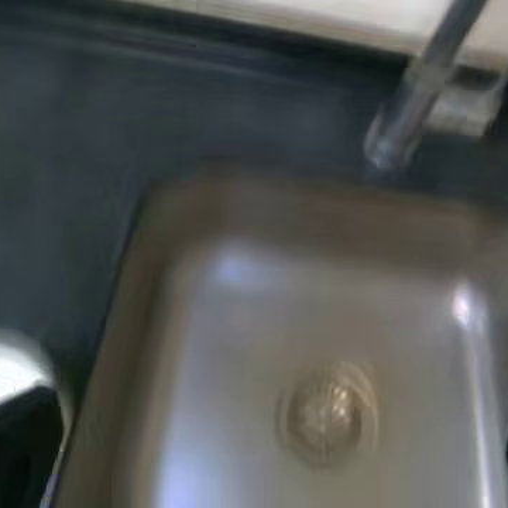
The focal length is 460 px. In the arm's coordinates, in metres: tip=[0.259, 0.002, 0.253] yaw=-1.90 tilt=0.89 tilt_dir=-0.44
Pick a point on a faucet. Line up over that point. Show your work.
Faucet: pixel (397, 126)
Going straight down, the gripper lands at: (236, 439)
Gap right in the picture ≈ 0.125 m
Gap up in the picture ≈ 0.263 m
Picture right, in the arm's axes = (cos(yaw), sin(yaw)) = (cos(-1.90), sin(-1.90)) = (-0.323, -0.946)
Picture up, in the arm's axes = (-sin(yaw), cos(yaw)) = (0.946, -0.323)
Move = gap right × picture right + gap up × picture up = 0.125 × (-0.323, -0.946) + 0.263 × (0.946, -0.323) = (0.208, -0.203) m
Target = tip + move = (0.259, 0.002) + (0.208, -0.203) = (0.467, -0.201) m
Length of the move = √(0.208² + (-0.203)²) = 0.291 m
Lined up to begin with (within 0.02 m)? 0.291 ≥ 0.02, so no
